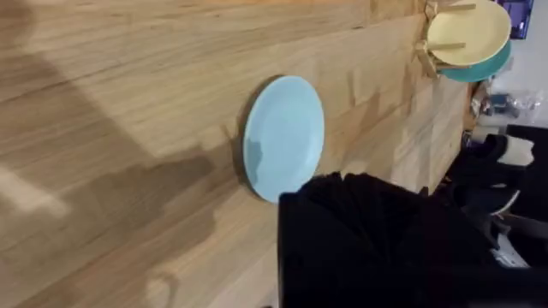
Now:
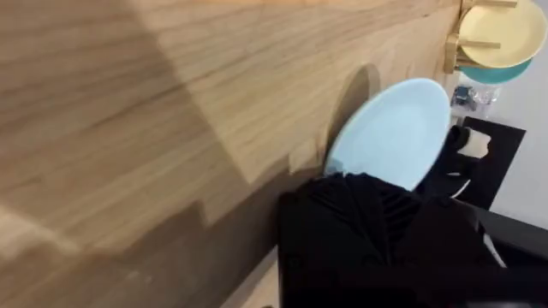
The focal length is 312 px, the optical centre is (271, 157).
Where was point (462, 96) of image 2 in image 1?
[501, 104]
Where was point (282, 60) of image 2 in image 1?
[159, 67]
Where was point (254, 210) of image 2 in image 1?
[159, 175]
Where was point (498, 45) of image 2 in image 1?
[463, 45]
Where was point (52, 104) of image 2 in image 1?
out of view
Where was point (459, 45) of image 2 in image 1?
[428, 50]
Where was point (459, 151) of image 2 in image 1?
[499, 161]
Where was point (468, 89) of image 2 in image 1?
[506, 96]
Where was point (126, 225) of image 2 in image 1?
[35, 163]
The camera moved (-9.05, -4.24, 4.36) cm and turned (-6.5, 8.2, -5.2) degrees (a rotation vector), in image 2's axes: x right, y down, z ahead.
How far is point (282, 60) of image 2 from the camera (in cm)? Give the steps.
Same point in image 1: (159, 67)
Lens distortion: small
Without the rotation = (159, 67) rotated by (6.5, -8.2, 5.2) degrees = (111, 7)
Disparity in x = 111 - 282 = -171 px
Pixels from centre = 111 - 271 = -160 px
Depth = (focal length * move right - pixels from centre * move ahead) / disparity = (312 * (-9.05) - (-160) * 4.36) / (-171) = (-2823.6 - (-697.6)) / (-171) = -2126 / (-171) = 12.4 cm
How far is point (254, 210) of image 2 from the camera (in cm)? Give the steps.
Same point in image 1: (159, 175)
Lens distortion: small
Without the rotation = (159, 175) rotated by (6.5, -8.2, 5.2) degrees = (106, 127)
Disparity in x = 106 - 254 = -148 px
Pixels from centre = 106 - 271 = -165 px
Depth = (focal length * move right - pixels from centre * move ahead) / disparity = (312 * (-9.05) - (-165) * 4.36) / (-148) = (-2823.6 - (-719.4)) / (-148) = -2104.2 / (-148) = 14.2 cm
